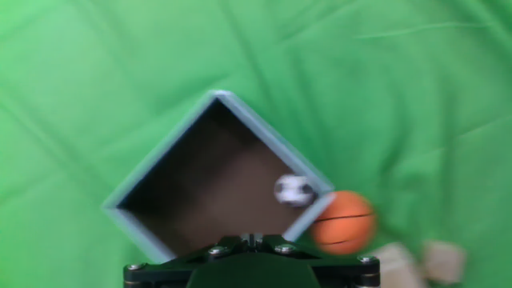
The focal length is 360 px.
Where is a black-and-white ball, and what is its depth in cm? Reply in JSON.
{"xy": [296, 195], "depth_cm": 35.5}
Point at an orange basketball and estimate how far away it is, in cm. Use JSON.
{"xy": [344, 226], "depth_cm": 33.2}
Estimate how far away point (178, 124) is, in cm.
40.5
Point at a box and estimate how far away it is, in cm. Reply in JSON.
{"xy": [194, 197], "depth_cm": 39.9}
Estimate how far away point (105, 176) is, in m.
0.414
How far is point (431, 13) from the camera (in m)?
0.379
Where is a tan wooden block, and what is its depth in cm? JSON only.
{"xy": [445, 255], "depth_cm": 36.0}
